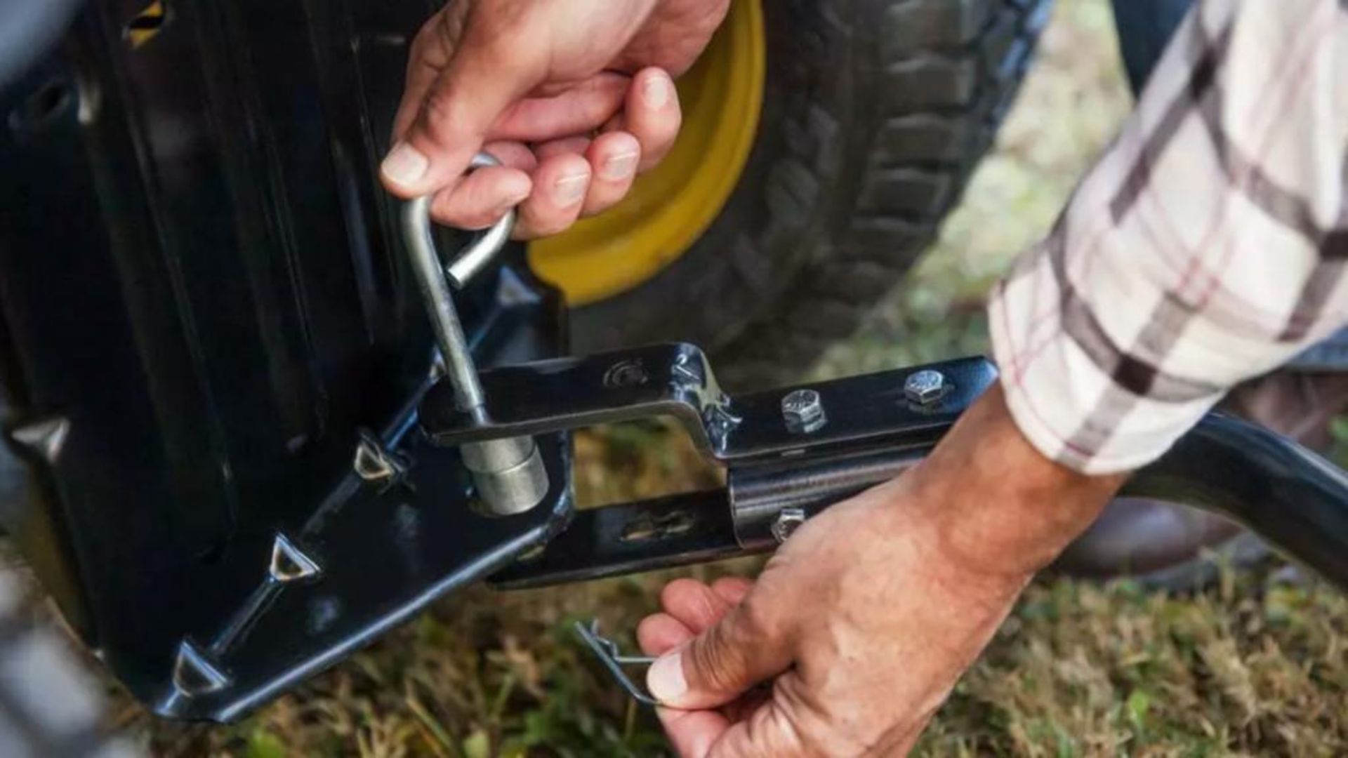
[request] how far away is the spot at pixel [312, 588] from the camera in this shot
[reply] 38.2 inches
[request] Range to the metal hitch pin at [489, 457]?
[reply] 38.1 inches
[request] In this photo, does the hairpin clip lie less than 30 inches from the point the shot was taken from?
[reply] no
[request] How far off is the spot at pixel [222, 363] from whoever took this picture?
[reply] 37.3 inches
